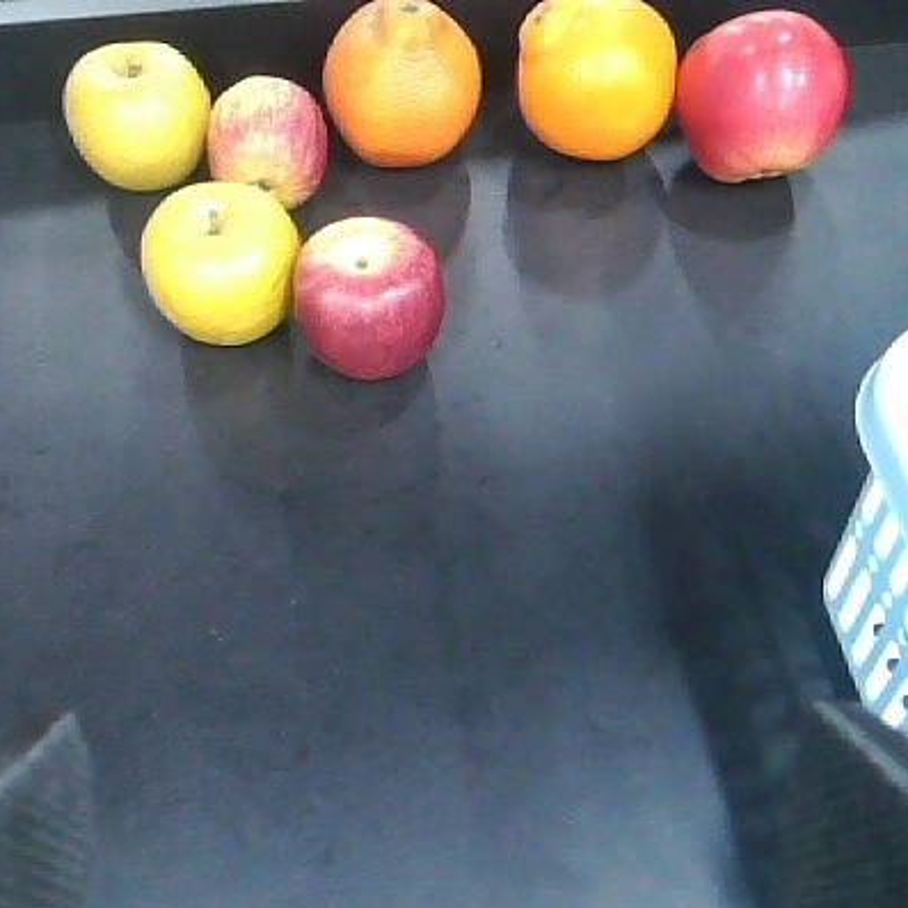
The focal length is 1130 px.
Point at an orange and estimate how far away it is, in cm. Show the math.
Position in the image: (403, 67)
Endpoints: (323, 83), (481, 83)
Size in the image = 481 - 323 = 158 px
Real size ~ 9.0 cm
Distance from the camera = focal length * real size / size in the image = 1130 * 9.0 / 158 = 64.4 cm
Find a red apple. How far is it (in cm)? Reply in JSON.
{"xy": [762, 81], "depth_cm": 61.2}
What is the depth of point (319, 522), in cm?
54.0
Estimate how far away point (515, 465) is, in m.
0.561
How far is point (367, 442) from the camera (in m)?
0.568
